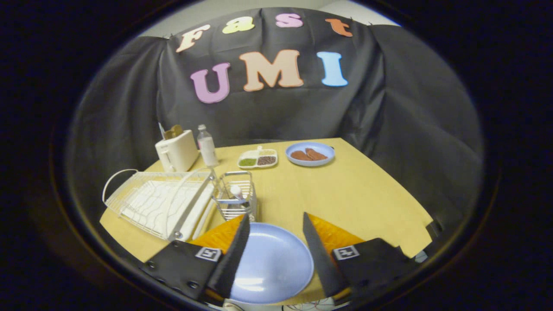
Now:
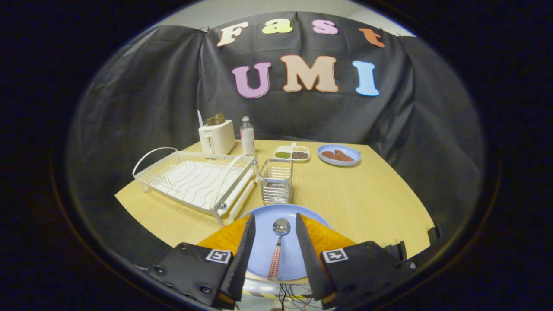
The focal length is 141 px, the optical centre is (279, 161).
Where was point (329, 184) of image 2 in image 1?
[302, 190]
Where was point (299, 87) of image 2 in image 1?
[260, 85]
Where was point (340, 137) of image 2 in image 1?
[309, 133]
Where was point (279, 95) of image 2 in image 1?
[241, 96]
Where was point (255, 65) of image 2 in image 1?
[214, 67]
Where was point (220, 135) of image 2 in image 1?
[178, 149]
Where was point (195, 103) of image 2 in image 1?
[156, 116]
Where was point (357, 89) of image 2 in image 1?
[324, 80]
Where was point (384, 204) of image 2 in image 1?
[370, 205]
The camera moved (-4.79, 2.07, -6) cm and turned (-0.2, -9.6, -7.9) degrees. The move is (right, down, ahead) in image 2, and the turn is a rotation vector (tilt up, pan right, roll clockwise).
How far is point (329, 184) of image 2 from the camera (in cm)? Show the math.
Match in image 1: (302, 190)
Lens distortion: too large to triangulate
Depth ≈ 43.9 cm
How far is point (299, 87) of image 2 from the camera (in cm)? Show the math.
Match in image 1: (260, 85)
Lens distortion: too large to triangulate
Depth ≈ 75.2 cm
